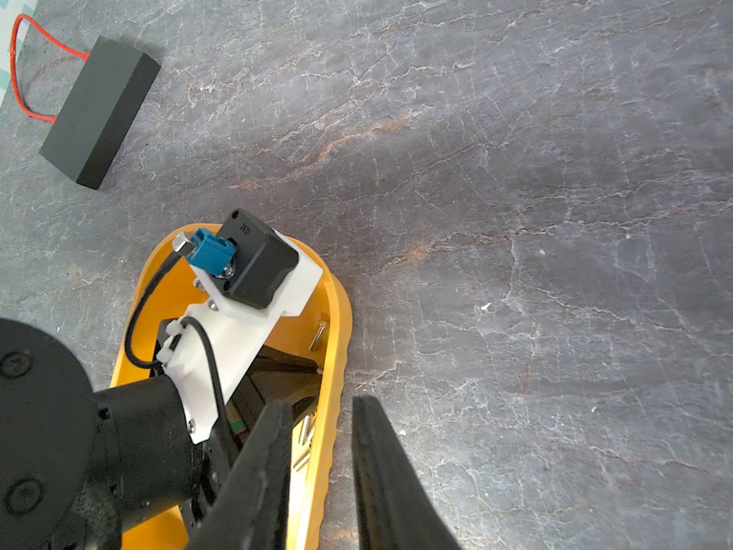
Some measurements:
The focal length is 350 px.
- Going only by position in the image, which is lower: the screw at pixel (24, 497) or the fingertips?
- The screw at pixel (24, 497) is lower in the image.
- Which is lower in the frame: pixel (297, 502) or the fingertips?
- Pixel (297, 502) is lower in the frame.
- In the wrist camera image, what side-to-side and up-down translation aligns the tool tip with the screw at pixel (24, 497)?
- 7.1 centimetres left and 0.2 centimetres down in the gripper's frame.
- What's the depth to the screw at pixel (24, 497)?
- Its depth is about 8.3 centimetres.
